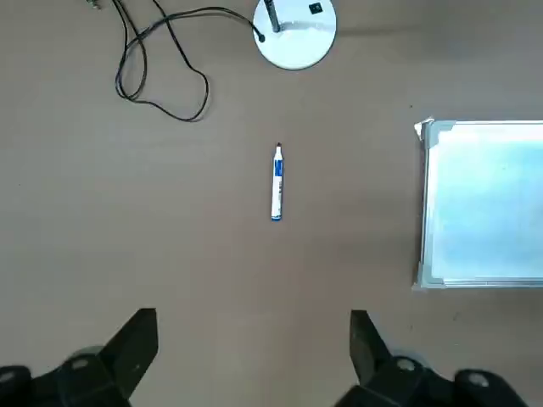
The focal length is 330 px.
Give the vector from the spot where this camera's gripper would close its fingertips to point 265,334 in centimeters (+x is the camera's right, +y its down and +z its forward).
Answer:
(-0.6, 18.9, 46.7)

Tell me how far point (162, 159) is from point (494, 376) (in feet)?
1.90

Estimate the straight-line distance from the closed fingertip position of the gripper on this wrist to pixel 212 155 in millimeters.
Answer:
464

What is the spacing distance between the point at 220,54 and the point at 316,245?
0.38 metres

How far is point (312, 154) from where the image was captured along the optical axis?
0.58 meters

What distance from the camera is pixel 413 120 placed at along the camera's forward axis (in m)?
0.57

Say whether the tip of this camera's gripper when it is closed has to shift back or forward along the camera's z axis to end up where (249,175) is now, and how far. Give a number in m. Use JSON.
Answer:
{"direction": "forward", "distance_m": 0.432}

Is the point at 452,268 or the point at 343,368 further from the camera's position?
the point at 343,368

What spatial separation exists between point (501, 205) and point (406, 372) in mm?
608

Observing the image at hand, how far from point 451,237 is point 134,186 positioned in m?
0.58

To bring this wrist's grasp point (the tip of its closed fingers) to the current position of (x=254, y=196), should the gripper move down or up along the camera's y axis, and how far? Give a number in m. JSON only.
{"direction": "up", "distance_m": 0.072}

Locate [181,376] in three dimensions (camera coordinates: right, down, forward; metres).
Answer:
(-0.177, 0.330, 0.638)

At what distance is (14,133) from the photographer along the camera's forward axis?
0.59 m

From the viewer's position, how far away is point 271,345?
24.61 inches

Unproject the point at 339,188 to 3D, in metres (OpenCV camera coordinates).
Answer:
(0.119, -0.035, 0.587)

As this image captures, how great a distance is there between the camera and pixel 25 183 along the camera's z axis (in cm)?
60.0

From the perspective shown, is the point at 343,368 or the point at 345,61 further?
the point at 343,368

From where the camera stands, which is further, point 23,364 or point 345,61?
point 23,364

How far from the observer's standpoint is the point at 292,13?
53.8 cm

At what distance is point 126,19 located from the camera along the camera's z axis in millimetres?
562

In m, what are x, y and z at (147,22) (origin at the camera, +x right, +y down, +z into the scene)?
(-0.216, -0.320, 0.561)

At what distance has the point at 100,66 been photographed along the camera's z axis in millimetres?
572

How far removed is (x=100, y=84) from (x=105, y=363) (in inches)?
23.50

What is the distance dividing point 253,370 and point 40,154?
22.20 inches

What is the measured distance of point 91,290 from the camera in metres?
0.62
